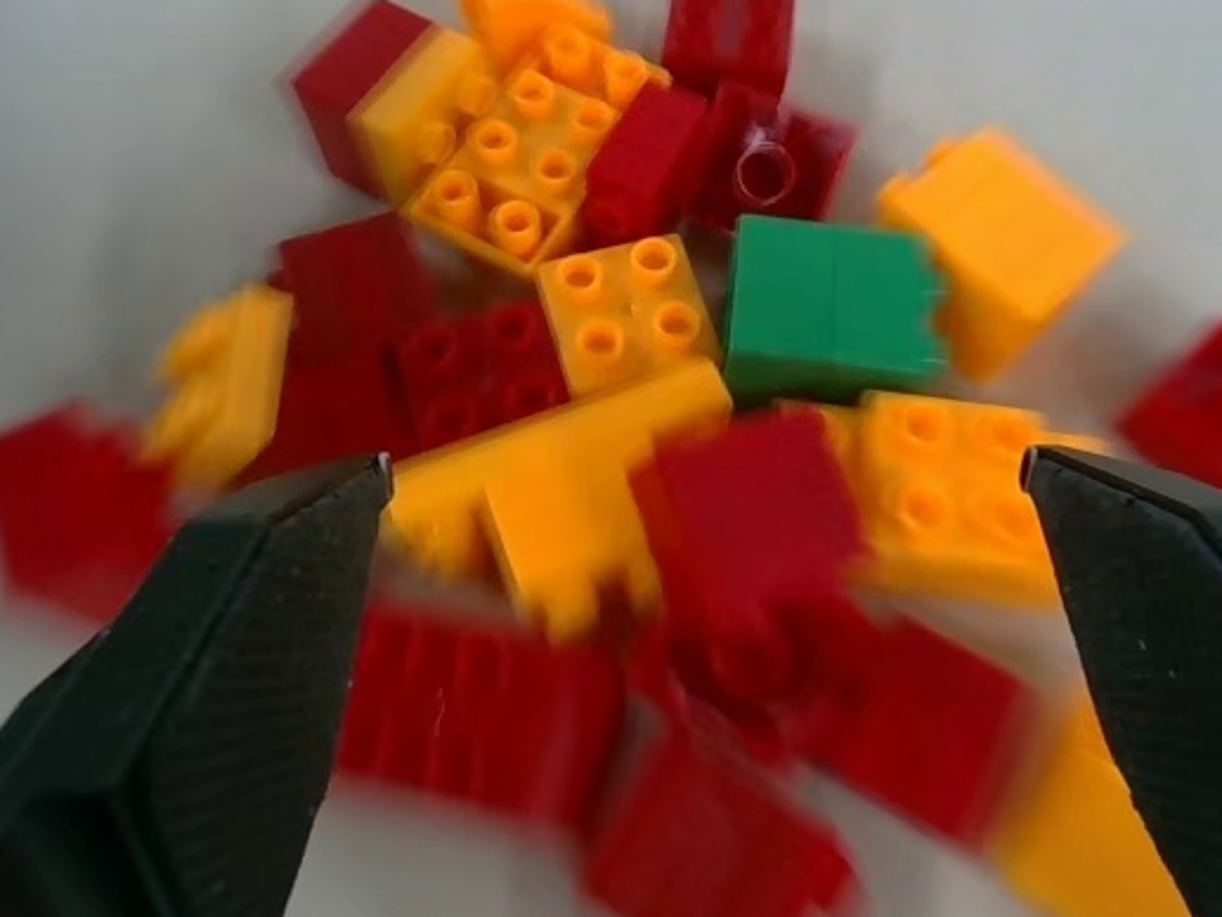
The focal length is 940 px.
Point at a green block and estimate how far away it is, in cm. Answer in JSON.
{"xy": [830, 310], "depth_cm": 16.4}
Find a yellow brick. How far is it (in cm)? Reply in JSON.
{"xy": [221, 362], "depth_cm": 15.6}
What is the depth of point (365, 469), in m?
0.100
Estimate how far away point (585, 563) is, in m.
0.142
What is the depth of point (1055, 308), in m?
0.167
